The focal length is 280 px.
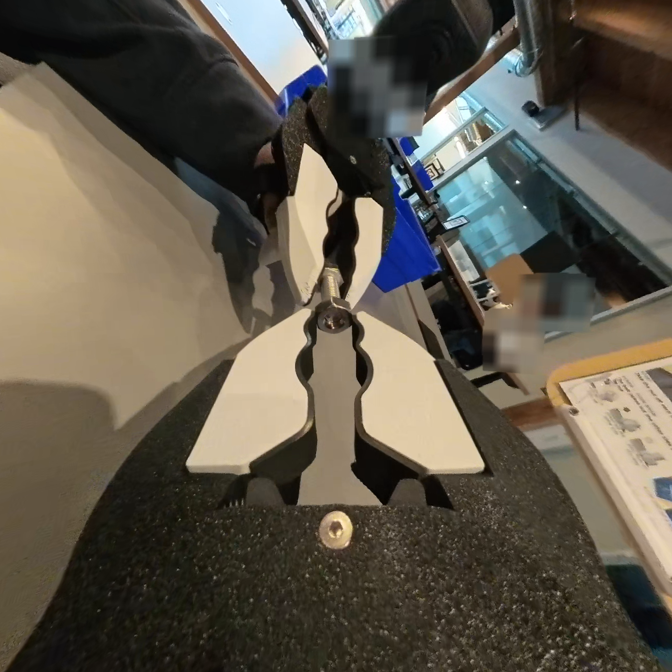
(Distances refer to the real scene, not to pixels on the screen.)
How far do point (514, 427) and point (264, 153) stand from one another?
23.2 centimetres

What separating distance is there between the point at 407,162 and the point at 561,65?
349.0 centimetres

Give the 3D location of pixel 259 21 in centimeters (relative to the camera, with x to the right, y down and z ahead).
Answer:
(-17.8, -73.6, 66.1)

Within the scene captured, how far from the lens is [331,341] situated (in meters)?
0.294

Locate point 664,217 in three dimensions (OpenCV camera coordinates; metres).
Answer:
(3.673, -1.326, 3.156)

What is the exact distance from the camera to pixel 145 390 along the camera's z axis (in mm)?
135

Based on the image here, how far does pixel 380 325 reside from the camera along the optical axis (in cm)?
11.3

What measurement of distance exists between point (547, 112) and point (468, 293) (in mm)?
4924

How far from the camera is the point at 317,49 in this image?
7.395 ft

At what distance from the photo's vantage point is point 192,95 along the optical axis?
7.50 inches

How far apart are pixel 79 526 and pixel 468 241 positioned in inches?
219.90

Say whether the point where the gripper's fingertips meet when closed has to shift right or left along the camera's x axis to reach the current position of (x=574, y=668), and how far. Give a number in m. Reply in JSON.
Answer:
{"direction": "right", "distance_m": 0.030}

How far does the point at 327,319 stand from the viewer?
135mm

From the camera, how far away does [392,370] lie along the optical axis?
9.0 cm

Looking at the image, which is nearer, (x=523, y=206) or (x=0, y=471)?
(x=0, y=471)

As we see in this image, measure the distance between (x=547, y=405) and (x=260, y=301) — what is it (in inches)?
101.88

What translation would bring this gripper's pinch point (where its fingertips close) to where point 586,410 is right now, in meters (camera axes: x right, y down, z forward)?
(0.369, 0.120, 0.273)

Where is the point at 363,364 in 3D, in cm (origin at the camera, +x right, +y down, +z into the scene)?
(1.0, 1.0, 9.8)

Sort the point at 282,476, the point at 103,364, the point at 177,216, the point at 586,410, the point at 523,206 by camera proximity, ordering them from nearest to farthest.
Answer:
the point at 282,476 → the point at 103,364 → the point at 177,216 → the point at 586,410 → the point at 523,206

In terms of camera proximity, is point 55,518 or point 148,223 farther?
point 148,223

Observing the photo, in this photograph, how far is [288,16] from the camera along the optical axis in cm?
116.5

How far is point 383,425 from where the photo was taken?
0.072 metres

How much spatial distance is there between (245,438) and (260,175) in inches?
7.64

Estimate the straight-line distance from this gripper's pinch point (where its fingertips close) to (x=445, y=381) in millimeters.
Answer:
71

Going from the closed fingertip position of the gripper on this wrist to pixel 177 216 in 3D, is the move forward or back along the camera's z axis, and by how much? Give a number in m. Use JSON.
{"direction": "forward", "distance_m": 0.059}

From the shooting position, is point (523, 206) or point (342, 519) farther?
point (523, 206)

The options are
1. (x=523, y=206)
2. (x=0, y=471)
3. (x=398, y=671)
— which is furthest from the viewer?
(x=523, y=206)
